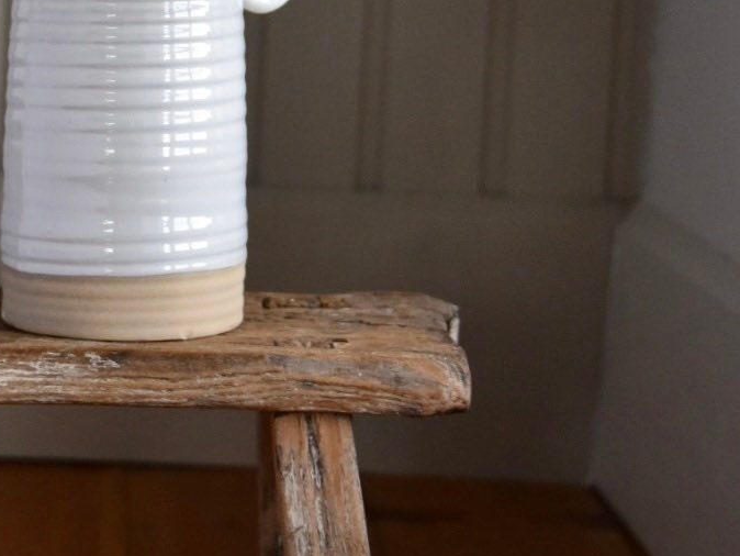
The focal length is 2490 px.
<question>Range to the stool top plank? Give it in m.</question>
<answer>1.31</answer>
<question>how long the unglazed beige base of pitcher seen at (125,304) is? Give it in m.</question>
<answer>0.13</answer>
